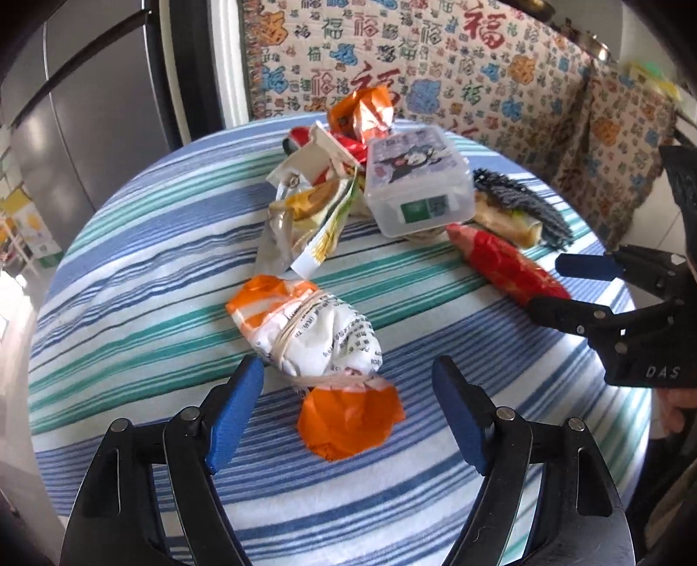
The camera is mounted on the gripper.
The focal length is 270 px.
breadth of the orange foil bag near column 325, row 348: 4.1 cm.
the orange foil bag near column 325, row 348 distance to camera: 10.6 cm.
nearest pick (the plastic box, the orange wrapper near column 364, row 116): The plastic box.
